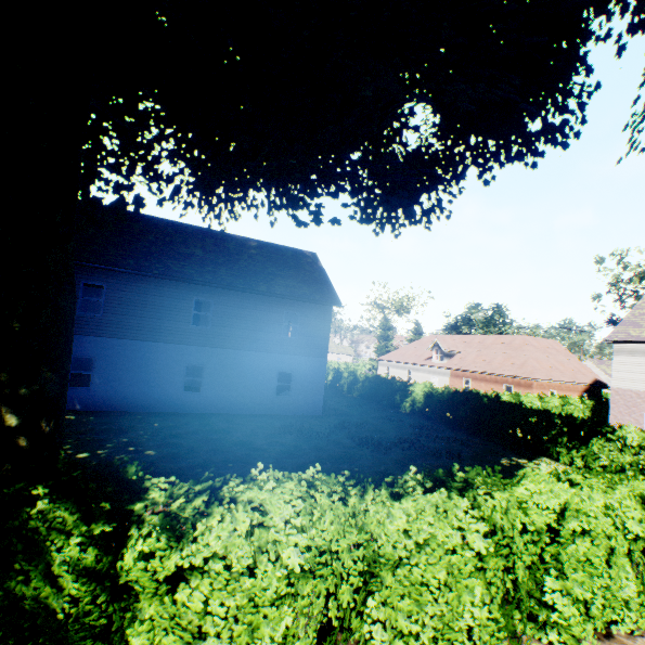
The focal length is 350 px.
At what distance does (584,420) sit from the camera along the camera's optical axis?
1482cm

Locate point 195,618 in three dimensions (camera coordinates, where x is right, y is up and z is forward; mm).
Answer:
(-1287, -3003, 3472)

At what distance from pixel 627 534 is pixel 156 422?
52.6 feet

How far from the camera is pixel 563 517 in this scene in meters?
5.19

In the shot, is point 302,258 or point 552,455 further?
point 302,258

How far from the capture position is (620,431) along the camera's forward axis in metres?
13.6

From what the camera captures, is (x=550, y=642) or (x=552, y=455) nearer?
(x=550, y=642)

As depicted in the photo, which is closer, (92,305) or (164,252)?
(164,252)

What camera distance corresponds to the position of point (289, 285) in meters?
21.3

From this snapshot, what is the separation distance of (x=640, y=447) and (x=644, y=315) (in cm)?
1862

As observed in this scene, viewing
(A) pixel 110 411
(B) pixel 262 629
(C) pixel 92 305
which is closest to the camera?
(B) pixel 262 629

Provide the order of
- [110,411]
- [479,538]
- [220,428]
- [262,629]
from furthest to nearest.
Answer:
[110,411] → [220,428] → [479,538] → [262,629]

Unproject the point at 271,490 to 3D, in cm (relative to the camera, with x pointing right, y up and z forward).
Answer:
(-68, -224, 459)

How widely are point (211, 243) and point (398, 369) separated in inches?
1338

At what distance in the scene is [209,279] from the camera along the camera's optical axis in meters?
18.8

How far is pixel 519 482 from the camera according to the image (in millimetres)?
6138

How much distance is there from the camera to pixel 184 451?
12075 mm

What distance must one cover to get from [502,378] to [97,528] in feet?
119

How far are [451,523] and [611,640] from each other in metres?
3.73

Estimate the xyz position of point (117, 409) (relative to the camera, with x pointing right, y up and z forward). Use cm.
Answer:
(-999, -423, 1692)

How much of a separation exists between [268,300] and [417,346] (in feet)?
113

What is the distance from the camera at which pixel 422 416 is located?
80.8ft

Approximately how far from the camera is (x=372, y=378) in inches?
1181
